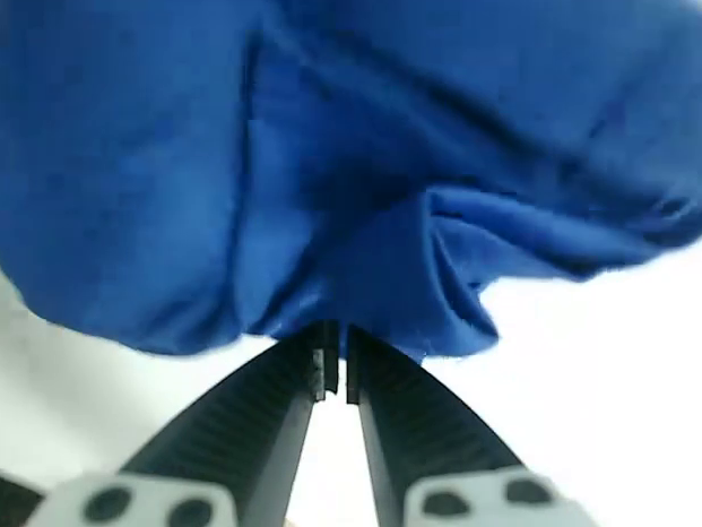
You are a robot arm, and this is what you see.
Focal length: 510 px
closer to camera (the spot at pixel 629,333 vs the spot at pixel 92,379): The spot at pixel 629,333.
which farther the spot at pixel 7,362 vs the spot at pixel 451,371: The spot at pixel 7,362.
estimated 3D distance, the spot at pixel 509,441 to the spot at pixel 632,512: 72 mm.
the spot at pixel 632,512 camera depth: 225 mm.
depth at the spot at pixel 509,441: 211 mm.
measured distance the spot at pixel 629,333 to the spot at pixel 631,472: 76 mm.
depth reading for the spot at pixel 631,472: 211 mm.
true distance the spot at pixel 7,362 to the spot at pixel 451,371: 190 mm.
